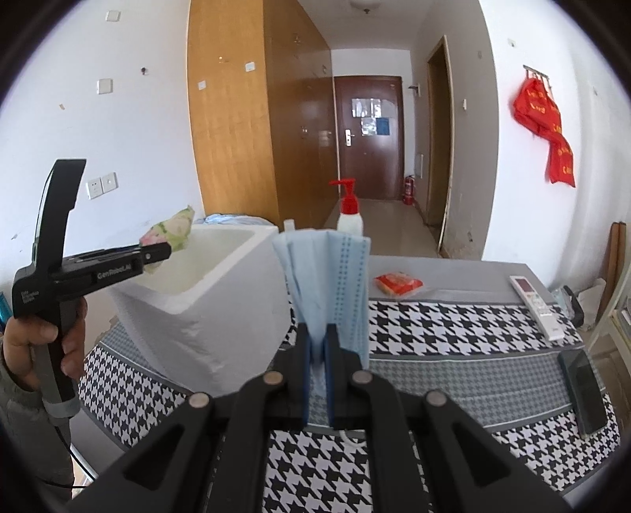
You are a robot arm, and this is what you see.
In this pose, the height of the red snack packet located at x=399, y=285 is 2.6cm.
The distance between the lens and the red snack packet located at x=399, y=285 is 40.3cm.
